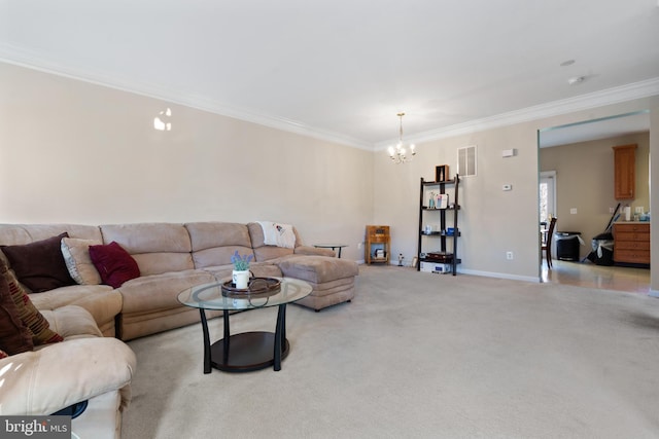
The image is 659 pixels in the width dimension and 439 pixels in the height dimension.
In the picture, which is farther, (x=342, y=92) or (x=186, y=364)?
(x=342, y=92)

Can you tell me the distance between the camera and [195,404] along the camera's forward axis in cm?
160

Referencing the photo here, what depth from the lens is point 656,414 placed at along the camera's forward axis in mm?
1521

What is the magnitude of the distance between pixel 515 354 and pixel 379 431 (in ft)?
4.46

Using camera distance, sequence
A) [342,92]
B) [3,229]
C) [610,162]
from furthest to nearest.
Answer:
[610,162] → [342,92] → [3,229]

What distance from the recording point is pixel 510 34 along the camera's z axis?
272cm

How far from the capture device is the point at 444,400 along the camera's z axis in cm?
165

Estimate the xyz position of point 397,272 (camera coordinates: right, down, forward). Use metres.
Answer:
(1.21, 0.95, 5.39)

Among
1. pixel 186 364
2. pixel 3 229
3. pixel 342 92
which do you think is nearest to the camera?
pixel 186 364

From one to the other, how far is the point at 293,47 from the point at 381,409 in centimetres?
301

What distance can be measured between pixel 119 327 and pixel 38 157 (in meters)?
1.99

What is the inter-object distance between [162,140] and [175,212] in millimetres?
905

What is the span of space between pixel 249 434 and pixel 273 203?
149 inches

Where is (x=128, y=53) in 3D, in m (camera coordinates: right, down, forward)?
(-1.97, -1.62, 2.98)

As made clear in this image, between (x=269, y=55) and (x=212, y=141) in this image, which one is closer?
(x=269, y=55)

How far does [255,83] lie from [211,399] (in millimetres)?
3341

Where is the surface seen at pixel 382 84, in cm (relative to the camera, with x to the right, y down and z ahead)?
(64, -164, 371)

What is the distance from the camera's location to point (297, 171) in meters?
5.29

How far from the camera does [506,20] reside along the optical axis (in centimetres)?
253

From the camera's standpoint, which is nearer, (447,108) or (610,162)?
(447,108)

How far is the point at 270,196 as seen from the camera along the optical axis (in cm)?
488

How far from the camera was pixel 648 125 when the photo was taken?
570cm

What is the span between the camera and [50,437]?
34.7 inches
